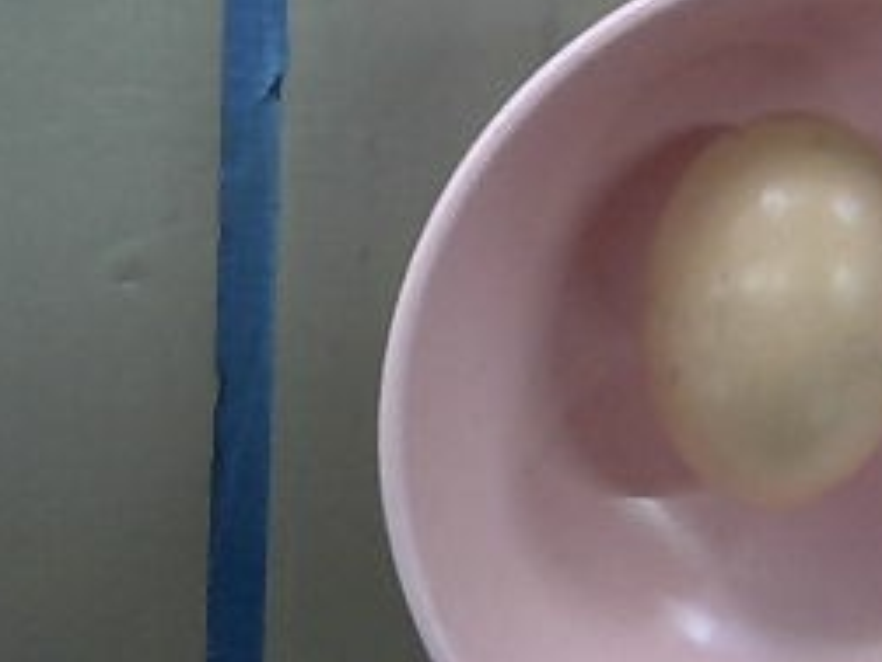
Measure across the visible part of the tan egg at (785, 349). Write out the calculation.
Actual span ≈ 5.8 cm
Edges: (785, 117), (785, 506)
Span in the image = 506 − 117 = 389 px
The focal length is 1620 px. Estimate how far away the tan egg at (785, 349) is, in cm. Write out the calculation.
Depth = focal length × actual span ÷ span in the image = 1620 × 5.8 ÷ 389 = 24.2 cm
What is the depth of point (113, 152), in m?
0.271
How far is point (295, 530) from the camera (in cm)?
27.5
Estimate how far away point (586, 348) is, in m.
0.261
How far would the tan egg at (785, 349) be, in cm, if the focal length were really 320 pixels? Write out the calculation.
Depth = focal length × actual span ÷ span in the image = 320 × 5.8 ÷ 389 = 4.8 cm
